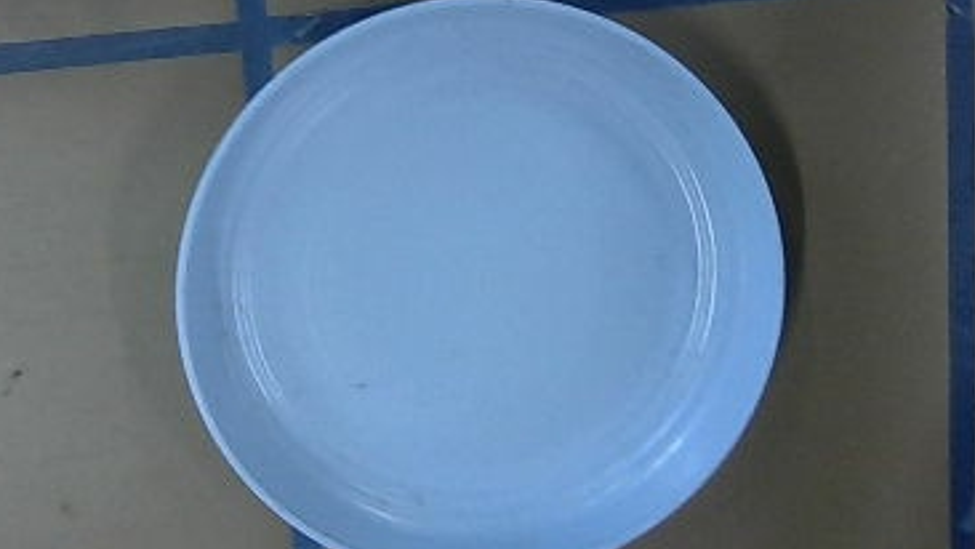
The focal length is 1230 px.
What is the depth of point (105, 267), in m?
0.427
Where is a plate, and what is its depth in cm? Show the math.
Position in the image: (483, 243)
Endpoints: (177, 290), (781, 290)
Span in the image = 781 - 177 = 604 px
True span: about 20.2 cm
Distance = focal length * true span / span in the image = 1230 * 20.2 / 604 = 41.1 cm
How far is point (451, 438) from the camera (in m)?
0.437
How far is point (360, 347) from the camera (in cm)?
43.0
